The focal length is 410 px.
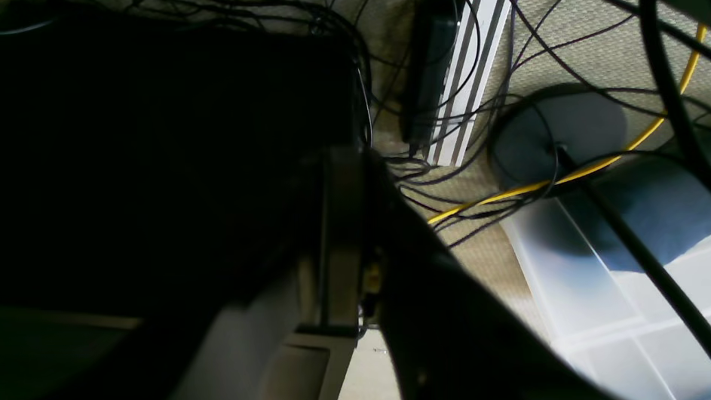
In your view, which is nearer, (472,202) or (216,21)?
(216,21)

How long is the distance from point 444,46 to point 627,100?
0.316 meters

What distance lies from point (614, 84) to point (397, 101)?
1.063ft

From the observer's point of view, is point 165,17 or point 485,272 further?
point 485,272

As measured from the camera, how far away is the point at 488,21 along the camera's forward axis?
0.547 m

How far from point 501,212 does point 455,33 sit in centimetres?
36.3

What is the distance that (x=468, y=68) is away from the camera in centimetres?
58.6

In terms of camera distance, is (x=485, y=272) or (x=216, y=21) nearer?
(x=216, y=21)

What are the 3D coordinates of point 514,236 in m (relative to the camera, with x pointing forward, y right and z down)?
(0.766, 0.291, 0.067)

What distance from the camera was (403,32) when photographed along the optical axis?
585mm

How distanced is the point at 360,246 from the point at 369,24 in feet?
1.801

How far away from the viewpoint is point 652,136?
0.679 meters

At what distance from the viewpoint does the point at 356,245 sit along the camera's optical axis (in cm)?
9.5

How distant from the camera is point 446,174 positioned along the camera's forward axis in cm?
72.8

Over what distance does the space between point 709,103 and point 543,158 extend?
25.4 cm

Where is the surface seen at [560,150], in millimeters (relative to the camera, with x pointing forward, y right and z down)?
(686, 335, -81)

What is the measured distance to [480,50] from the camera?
1.847 feet

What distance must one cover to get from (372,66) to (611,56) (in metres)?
0.343

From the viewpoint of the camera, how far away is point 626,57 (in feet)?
1.986

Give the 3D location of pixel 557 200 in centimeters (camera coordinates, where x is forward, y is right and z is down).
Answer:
(76.5, 36.9, 0.1)

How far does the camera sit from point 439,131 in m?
0.652
